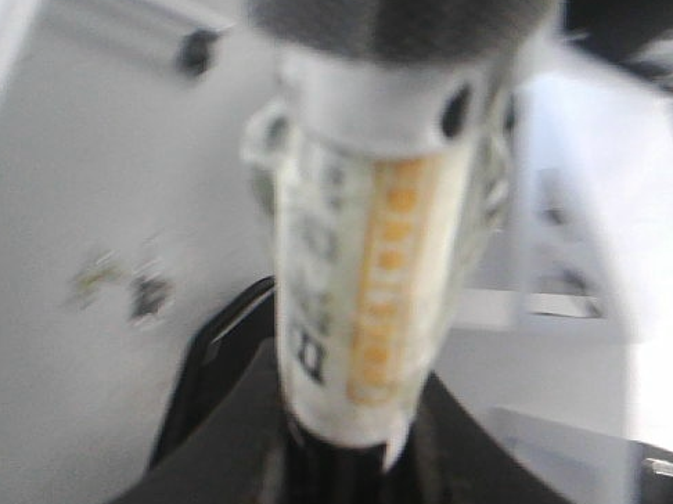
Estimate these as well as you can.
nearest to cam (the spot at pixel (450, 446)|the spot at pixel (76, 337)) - the spot at pixel (450, 446)
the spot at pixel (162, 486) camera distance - 7.3 cm
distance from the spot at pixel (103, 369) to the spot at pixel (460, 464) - 103.0 cm
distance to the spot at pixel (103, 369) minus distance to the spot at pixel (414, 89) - 97.6 cm
